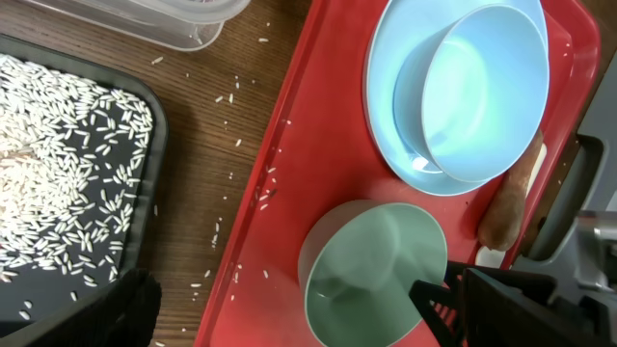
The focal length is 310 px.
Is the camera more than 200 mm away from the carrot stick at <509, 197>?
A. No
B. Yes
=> B.
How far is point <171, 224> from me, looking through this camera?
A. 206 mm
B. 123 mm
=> A.
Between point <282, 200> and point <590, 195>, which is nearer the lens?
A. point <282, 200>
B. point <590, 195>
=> A.
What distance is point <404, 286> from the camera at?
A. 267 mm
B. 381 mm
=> A.
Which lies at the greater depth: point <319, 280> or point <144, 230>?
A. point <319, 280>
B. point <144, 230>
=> A.
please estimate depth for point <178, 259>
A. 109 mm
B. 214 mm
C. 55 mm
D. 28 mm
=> B.
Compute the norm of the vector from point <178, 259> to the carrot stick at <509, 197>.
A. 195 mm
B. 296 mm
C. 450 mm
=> B.
